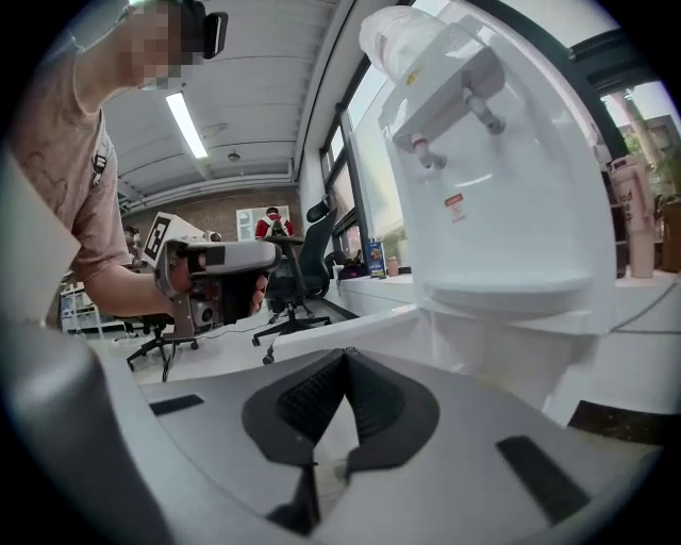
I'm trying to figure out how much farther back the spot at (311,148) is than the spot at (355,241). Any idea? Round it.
0.3 m
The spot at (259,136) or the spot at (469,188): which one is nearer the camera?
the spot at (469,188)
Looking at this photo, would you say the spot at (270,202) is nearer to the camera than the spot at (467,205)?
nope
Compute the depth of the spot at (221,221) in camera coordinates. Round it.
2.6 m
